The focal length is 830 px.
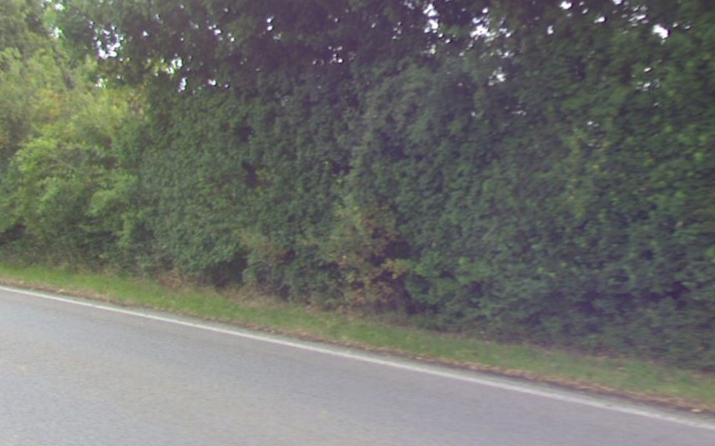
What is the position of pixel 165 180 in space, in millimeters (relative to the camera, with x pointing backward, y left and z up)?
(-13418, 3023, 679)

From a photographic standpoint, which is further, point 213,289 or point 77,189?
point 77,189

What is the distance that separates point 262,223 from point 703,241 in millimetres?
6147

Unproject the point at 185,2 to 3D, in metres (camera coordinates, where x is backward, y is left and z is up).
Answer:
(-11.87, 2.43, 3.07)

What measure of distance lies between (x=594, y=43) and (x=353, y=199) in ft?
11.9

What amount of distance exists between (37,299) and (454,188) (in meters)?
5.88

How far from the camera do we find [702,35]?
692cm

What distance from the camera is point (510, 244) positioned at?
868cm

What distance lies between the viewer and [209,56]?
1236 cm

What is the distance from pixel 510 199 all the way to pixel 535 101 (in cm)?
104

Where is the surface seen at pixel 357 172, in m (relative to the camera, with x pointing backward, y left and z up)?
(-10.47, -0.01, 0.62)

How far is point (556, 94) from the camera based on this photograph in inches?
320

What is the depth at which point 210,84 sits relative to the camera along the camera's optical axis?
12.5 metres

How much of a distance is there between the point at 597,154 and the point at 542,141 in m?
0.75

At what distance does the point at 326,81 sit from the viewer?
10601 mm

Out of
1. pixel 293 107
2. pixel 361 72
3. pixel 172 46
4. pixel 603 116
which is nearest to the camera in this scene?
pixel 603 116

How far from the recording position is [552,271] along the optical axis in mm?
8435

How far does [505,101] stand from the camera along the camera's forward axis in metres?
8.43

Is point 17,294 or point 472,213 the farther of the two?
point 17,294

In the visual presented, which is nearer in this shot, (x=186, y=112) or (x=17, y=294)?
(x=17, y=294)

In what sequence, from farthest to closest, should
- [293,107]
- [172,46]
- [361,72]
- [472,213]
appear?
[172,46]
[293,107]
[361,72]
[472,213]

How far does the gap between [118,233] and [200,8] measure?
15.4 feet

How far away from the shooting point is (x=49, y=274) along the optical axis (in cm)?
1399
